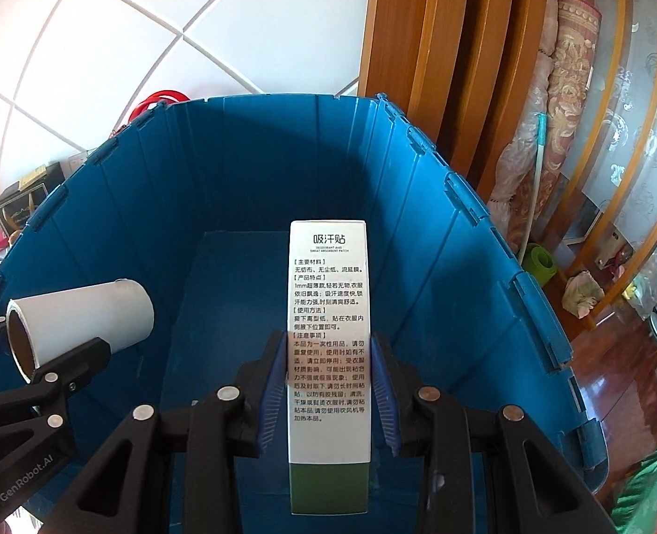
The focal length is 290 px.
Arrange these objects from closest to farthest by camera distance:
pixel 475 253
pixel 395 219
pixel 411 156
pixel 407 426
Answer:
pixel 407 426
pixel 475 253
pixel 411 156
pixel 395 219

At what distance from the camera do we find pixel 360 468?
98mm

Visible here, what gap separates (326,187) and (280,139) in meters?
0.13

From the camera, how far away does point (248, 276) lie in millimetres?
520

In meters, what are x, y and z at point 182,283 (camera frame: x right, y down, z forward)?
(-0.266, 0.031, 0.476)

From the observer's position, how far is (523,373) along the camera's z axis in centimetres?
12.8

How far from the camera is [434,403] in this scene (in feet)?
0.23

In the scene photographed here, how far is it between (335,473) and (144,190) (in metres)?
0.41

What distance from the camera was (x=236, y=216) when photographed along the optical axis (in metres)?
0.58

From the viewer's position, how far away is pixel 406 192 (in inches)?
12.04

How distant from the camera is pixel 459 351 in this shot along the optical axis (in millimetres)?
195

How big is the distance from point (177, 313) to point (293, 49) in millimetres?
638

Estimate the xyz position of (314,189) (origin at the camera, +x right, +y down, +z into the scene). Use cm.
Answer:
(-2.8, -15.0, 54.8)

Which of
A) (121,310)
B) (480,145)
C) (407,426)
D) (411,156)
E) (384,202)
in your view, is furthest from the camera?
(480,145)

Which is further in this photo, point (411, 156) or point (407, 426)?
point (411, 156)

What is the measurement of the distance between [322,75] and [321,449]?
0.76 m

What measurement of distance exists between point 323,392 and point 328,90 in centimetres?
73.7

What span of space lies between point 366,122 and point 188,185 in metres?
0.35

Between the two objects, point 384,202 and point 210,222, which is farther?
point 210,222

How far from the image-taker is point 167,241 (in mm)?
423

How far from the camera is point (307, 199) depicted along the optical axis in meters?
0.56

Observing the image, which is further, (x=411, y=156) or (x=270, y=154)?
(x=270, y=154)

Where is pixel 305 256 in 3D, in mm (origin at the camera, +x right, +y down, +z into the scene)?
(-10, -5, 125)
